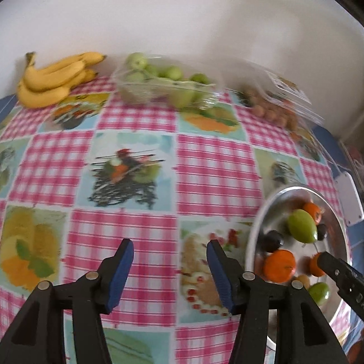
camera depth of the bowl at (255, 232) - 16.1 centimetres
farther from lens, the spot at (172, 322) or the spot at (246, 180) - the spot at (246, 180)
3D dist the bowl at (255, 232) to the spot at (172, 322) - 12.6 centimetres
direct distance the spot at (34, 105)–the spot at (246, 180) - 42.5 centimetres
